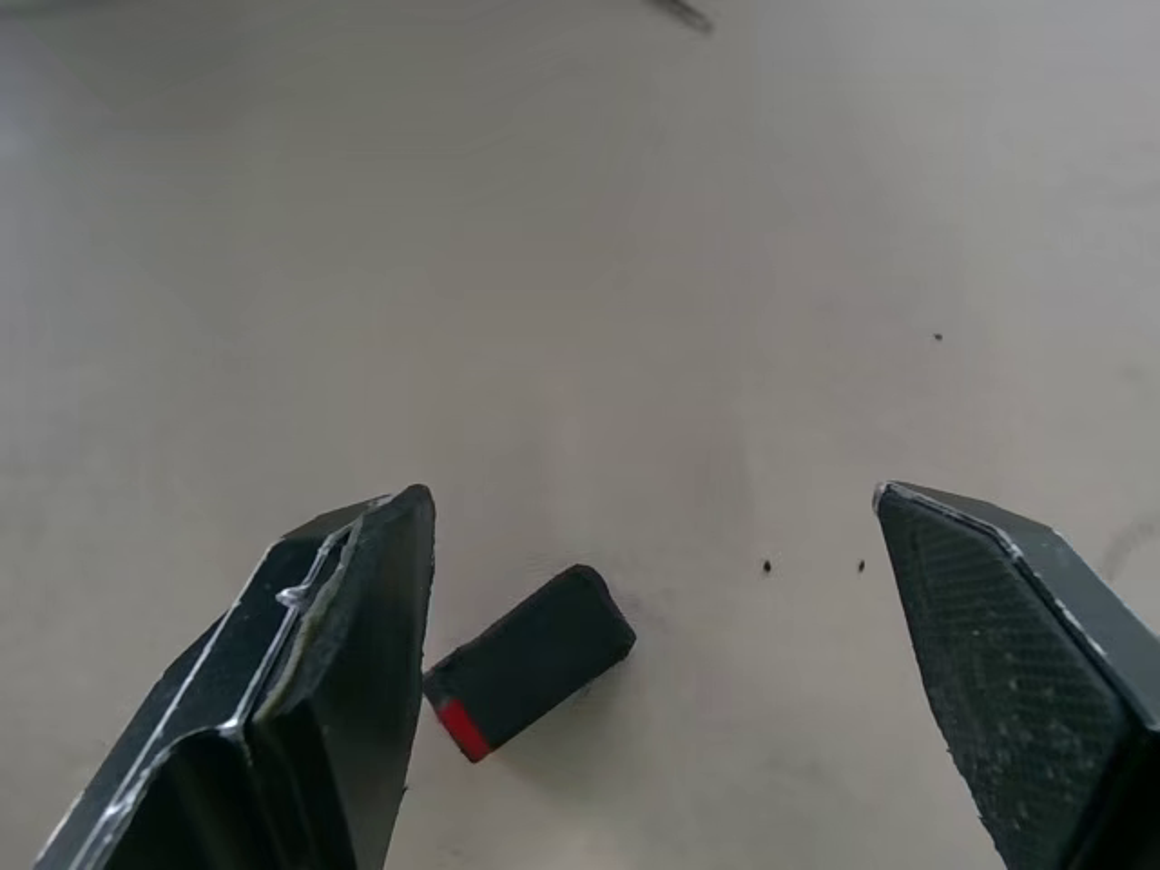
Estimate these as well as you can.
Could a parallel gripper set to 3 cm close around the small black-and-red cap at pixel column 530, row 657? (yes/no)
yes
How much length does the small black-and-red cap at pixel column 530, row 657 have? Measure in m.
0.033 m
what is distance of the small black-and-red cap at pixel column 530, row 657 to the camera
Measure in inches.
4.5 in
